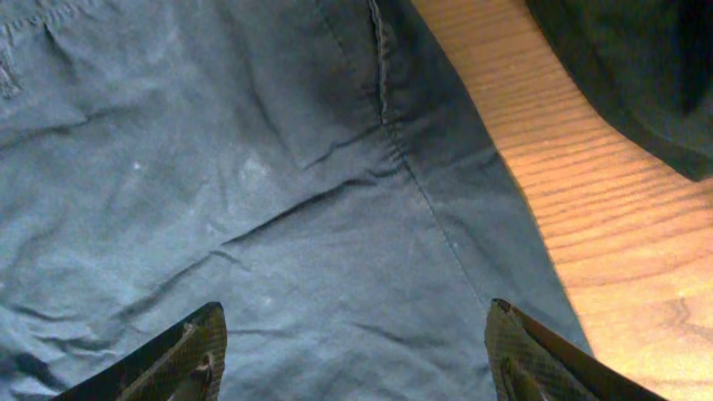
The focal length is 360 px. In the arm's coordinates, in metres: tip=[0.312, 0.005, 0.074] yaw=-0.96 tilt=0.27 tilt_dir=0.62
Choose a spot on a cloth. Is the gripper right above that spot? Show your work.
Cloth: pixel (253, 167)
Where the gripper would land: (354, 239)
Error right in the image ≈ -0.049 m
Error up in the image ≈ 0.036 m
Image right, in the arm's axes = (cos(yaw), sin(yaw)) = (cos(-0.96), sin(-0.96)) = (0.574, -0.819)
Image up, in the arm's axes = (-sin(yaw), cos(yaw)) = (0.819, 0.574)
Move = error right × image right + error up × image up = -0.049 × (0.574, -0.819) + 0.036 × (0.819, 0.574) = (0.001, 0.061) m
Target = tip + move = (0.312, 0.005) + (0.001, 0.061) = (0.313, 0.066) m
Length of the move = √(0.001² + 0.061²) = 0.061 m
Lined up (within 0.02 m)? 0.061 ≥ 0.02, so no
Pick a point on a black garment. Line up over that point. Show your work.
Black garment: pixel (632, 46)
Where the gripper would land: (354, 239)
Error right in the image ≈ 0.117 m
Error up in the image ≈ 0.089 m
Image right, in the arm's axes = (cos(yaw), sin(yaw)) = (cos(-0.96), sin(-0.96)) = (0.574, -0.819)
Image up, in the arm's axes = (-sin(yaw), cos(yaw)) = (0.819, 0.574)
Move = error right × image right + error up × image up = 0.117 × (0.574, -0.819) + 0.089 × (0.819, 0.574) = (0.140, -0.045) m
Target = tip + move = (0.312, 0.005) + (0.140, -0.045) = (0.452, -0.040) m
Length of the move = √(0.140² + (-0.045)²) = 0.147 m
Lined up to begin with (within 0.02 m)? 0.147 ≥ 0.02, so no
